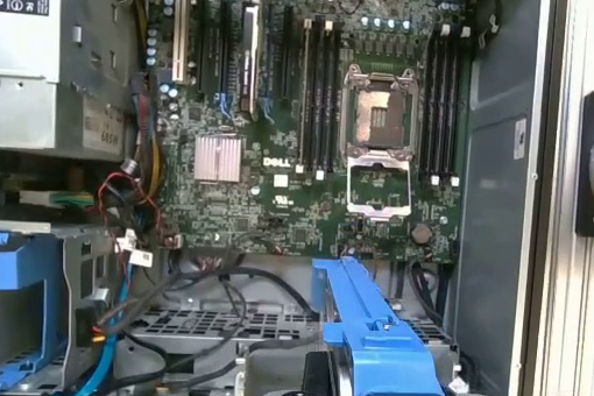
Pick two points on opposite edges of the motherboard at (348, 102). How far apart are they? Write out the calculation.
True span ≈ 31.1 cm
Edge pixels: (158, 93), (466, 109)
Apparent span = √((466 - 158)² + (109 - 93)²) = 308 px
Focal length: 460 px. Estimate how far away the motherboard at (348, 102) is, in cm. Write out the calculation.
Distance = focal length · true span / apparent span = 460 · 31.1 / 308 = 46.4 cm
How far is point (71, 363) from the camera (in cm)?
33.9
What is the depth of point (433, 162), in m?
0.477
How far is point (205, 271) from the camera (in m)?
0.472
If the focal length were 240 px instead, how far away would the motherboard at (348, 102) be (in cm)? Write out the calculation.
Distance = focal length · true span / apparent span = 240 · 31.1 / 308 = 24.2 cm
